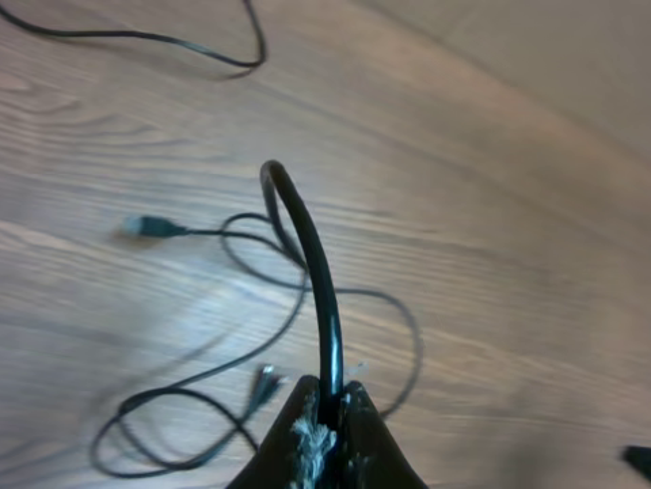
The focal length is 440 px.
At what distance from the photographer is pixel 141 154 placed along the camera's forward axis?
16.42 inches

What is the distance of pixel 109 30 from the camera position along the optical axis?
0.421 m

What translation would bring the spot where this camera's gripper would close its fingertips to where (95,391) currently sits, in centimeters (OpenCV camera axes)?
(-19.6, 9.0, 28.0)

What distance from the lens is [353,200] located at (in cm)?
50.0

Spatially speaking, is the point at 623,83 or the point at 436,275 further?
the point at 623,83

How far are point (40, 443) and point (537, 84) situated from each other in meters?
0.719

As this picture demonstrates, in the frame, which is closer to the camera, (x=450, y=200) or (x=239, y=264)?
(x=239, y=264)

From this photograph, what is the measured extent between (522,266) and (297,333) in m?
0.332

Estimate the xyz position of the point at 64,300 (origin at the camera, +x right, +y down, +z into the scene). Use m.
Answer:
(-0.220, 0.047, 0.376)

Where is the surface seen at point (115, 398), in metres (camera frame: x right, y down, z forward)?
(-0.179, 0.132, 0.380)

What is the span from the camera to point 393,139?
0.535 meters

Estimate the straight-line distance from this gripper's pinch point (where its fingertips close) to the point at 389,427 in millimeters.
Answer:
423

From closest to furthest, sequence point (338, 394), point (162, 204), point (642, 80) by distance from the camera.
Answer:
point (338, 394)
point (162, 204)
point (642, 80)

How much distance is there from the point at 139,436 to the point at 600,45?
0.672 meters

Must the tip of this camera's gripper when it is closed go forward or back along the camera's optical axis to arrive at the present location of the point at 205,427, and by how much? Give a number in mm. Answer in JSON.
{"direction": "forward", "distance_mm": 310}

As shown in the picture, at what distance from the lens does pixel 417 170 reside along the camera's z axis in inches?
21.34

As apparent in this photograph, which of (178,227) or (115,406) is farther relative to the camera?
(178,227)

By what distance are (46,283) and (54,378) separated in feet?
0.258

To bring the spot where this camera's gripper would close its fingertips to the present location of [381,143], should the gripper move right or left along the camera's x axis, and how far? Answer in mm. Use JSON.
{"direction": "right", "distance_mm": 66}

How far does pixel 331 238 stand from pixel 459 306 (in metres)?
0.186

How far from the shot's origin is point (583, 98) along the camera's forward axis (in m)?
0.638

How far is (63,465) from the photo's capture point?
35.9 centimetres

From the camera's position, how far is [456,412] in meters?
0.514

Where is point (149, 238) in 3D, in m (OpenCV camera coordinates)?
(-0.161, -0.006, 0.410)

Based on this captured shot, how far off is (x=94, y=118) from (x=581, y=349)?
665 millimetres

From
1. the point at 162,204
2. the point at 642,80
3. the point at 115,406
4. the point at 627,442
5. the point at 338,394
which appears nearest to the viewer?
the point at 338,394

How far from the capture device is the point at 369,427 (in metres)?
0.070
